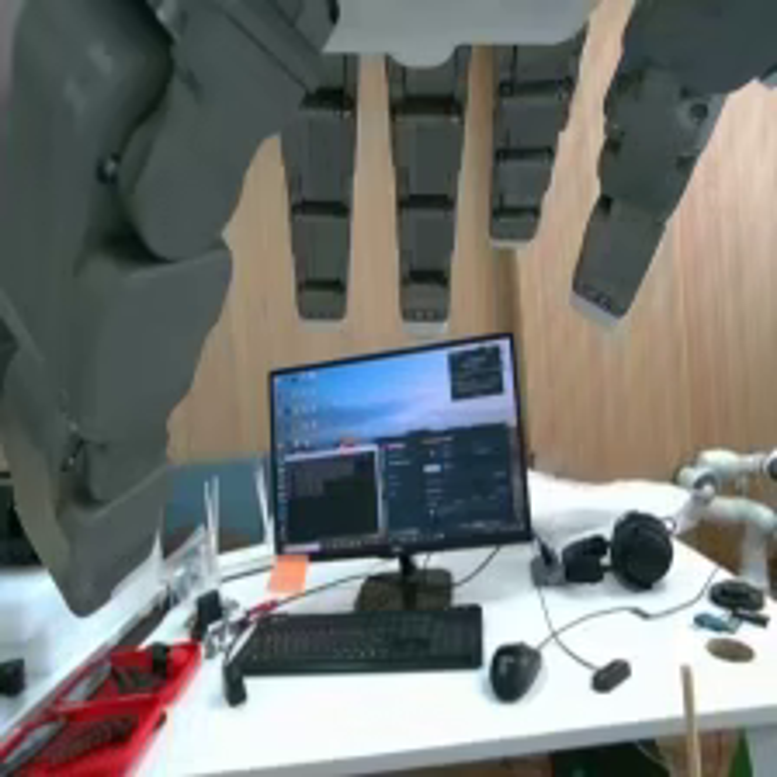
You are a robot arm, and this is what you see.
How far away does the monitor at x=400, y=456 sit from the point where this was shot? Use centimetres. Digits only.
100.1
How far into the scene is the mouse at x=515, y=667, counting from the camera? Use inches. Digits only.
26.8
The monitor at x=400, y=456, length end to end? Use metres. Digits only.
0.525
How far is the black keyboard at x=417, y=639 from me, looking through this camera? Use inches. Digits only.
32.2
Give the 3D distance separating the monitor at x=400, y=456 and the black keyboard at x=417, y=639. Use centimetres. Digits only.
28.7
